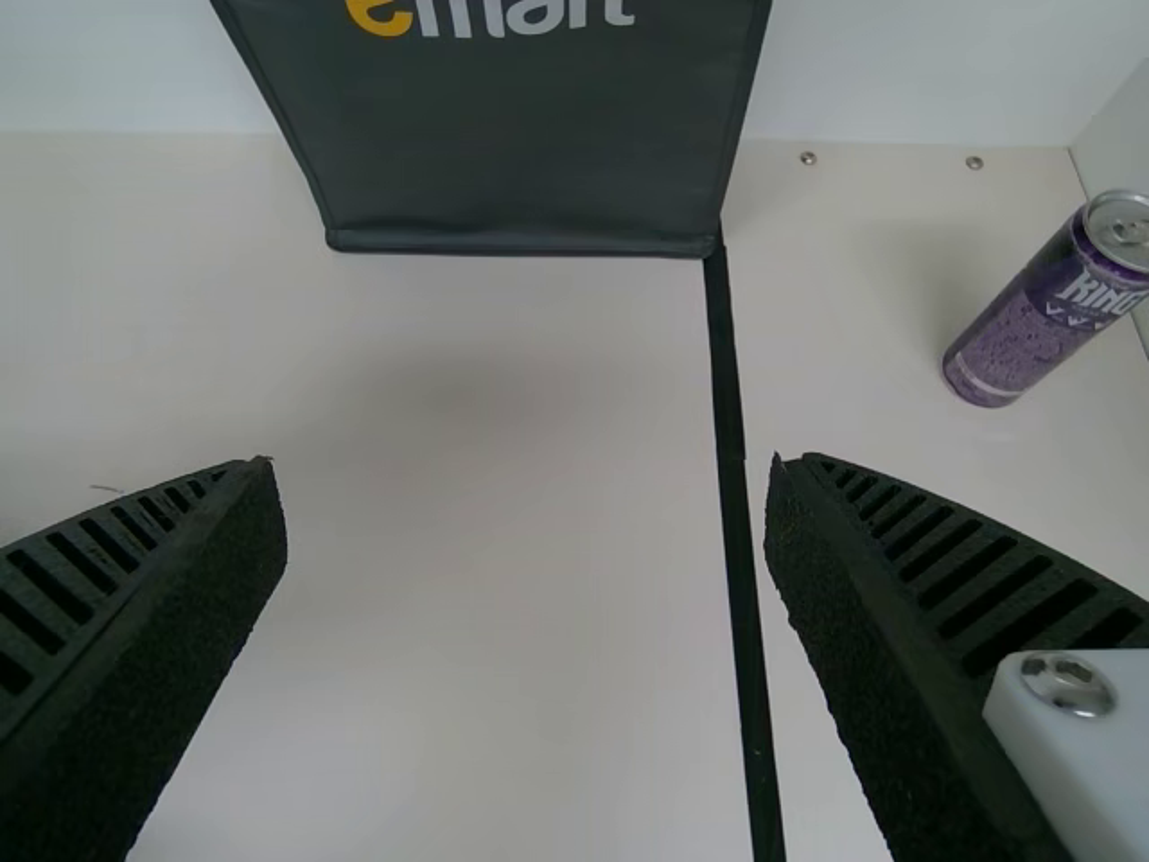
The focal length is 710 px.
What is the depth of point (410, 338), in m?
0.509
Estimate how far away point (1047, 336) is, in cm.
41.0
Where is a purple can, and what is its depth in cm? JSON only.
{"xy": [1087, 279], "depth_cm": 37.0}
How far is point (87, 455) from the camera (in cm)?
46.6
